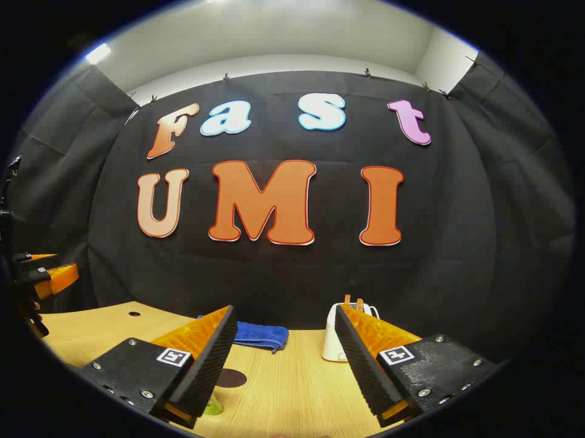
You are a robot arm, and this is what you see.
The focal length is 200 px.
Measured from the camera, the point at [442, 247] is 56.1cm away.
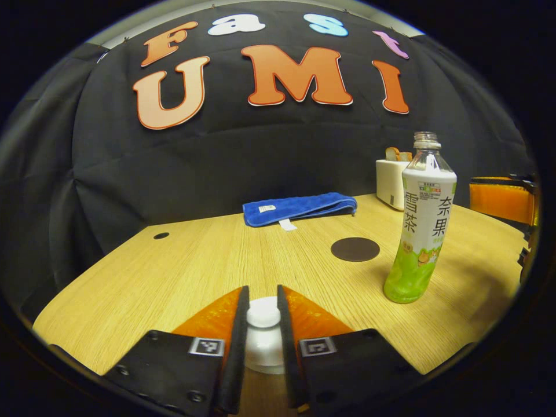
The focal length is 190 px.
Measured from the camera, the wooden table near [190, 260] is 35.4cm away.
